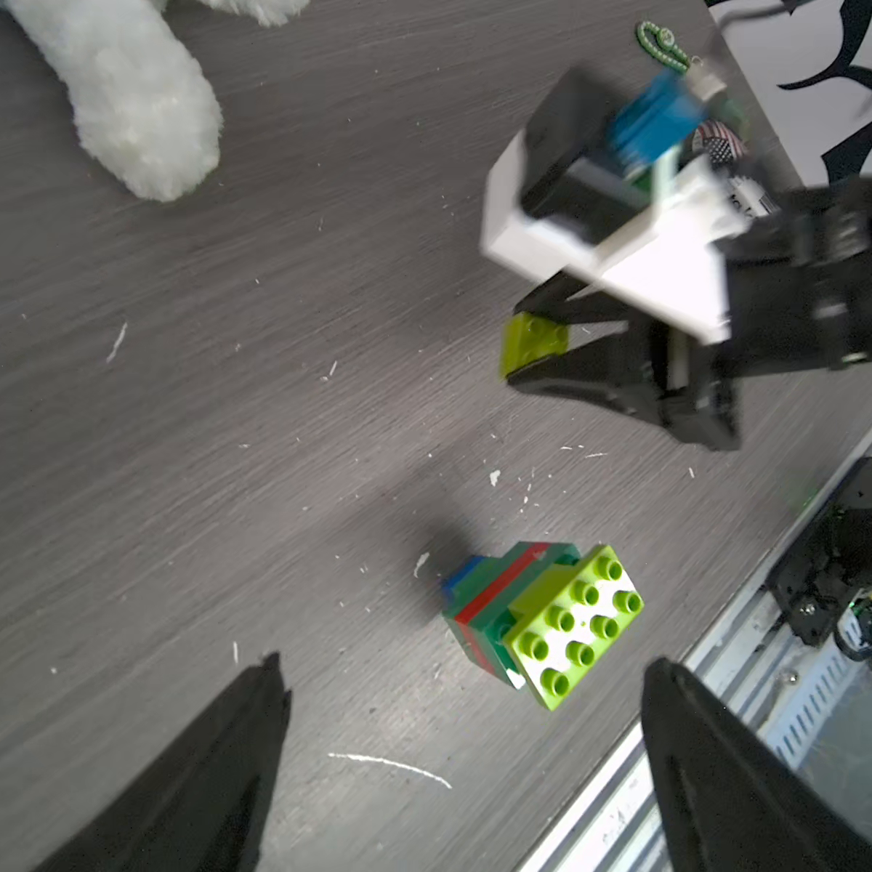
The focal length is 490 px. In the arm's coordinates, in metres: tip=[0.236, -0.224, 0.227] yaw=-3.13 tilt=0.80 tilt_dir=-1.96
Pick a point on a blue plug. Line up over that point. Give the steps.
Blue plug: at (651, 112)
Spot straight below the gripper: (321, 603)
Gap right in the image ≈ 0.042 m
Gap up in the image ≈ 0.124 m
Image right, in the arm's axes = (cos(yaw), sin(yaw)) = (cos(-3.13), sin(-3.13)) = (-1.000, -0.012)
Image up, in the arm's axes = (-sin(yaw), cos(yaw)) = (0.012, -1.000)
Move = gap right * image right + gap up * image up = 0.042 * (-1.000, -0.012) + 0.124 * (0.012, -1.000) = (-0.041, -0.125) m
Goal = tip + move = (0.236, -0.224) + (-0.041, -0.125) = (0.195, -0.349) m
Distance to move = sqrt((-0.041)^2 + (-0.125)^2) = 0.132 m
Lined up before the move (within 0.02 m)? 0.132 >= 0.02, so no
